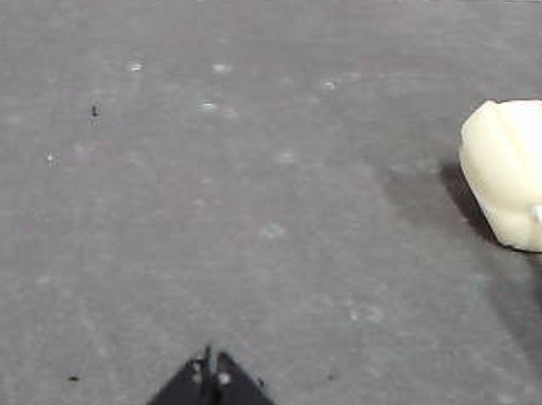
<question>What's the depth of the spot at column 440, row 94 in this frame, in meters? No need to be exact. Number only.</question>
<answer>0.57</answer>
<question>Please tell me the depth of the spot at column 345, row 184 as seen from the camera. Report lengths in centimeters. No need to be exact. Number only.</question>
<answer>44</answer>
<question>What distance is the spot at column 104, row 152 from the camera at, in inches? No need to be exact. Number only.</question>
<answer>17</answer>
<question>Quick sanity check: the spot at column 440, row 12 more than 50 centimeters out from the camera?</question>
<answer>yes</answer>
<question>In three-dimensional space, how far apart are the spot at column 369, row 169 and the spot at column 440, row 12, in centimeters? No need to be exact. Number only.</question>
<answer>33</answer>
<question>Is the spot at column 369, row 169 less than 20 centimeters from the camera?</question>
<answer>no</answer>
